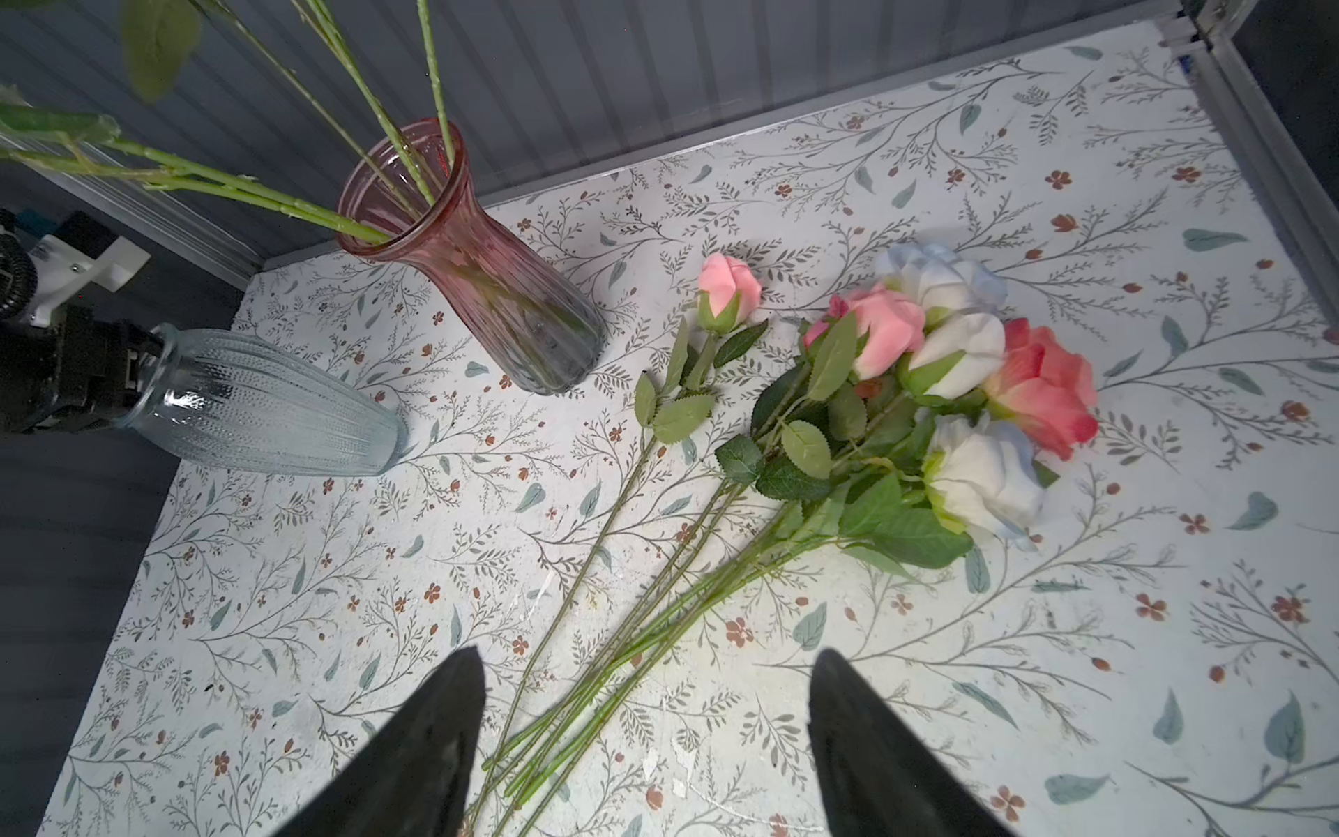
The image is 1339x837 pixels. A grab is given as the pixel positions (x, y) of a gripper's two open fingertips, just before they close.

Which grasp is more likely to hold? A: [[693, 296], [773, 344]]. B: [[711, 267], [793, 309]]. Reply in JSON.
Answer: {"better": "A", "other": "off_balance"}

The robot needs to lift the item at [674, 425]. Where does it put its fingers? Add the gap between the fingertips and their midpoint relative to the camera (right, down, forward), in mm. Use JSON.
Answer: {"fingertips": [[669, 337], [752, 375]], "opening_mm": 85, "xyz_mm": [56, -43, 410]}

